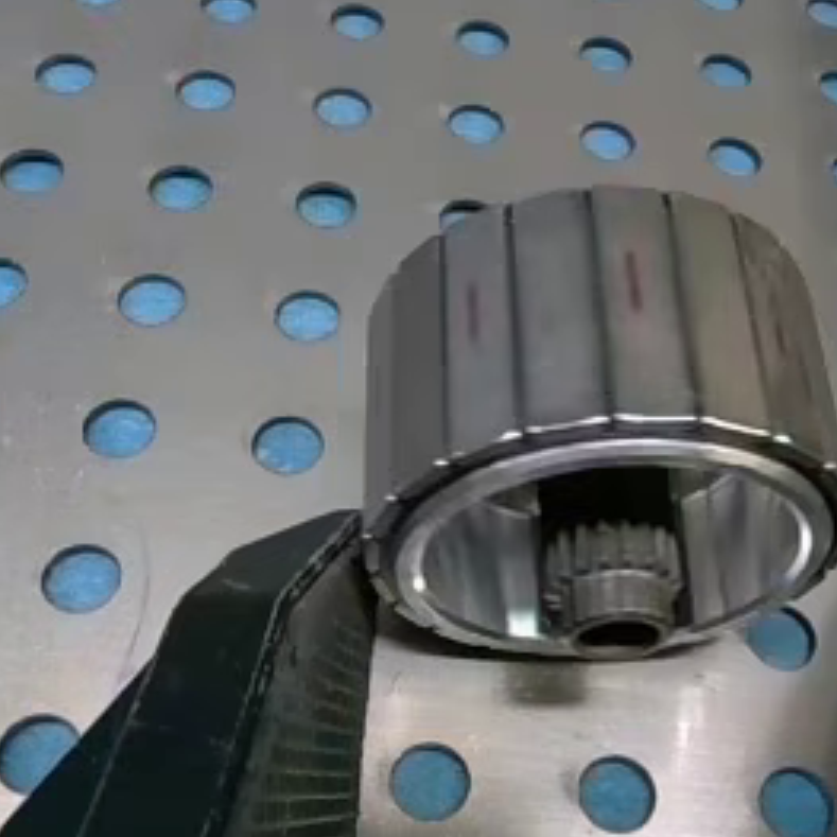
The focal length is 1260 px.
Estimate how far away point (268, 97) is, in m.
0.140
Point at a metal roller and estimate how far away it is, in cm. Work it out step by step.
Position in the image: (609, 478)
Opposite edges: (609, 189), (609, 657)
Apparent size = 657 - 189 = 468 px
True size ≈ 3.6 cm
Distance from the camera = focal length · true size / apparent size = 1260 · 3.6 / 468 = 9.7 cm
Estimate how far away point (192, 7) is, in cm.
14.5
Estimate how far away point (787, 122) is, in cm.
14.9
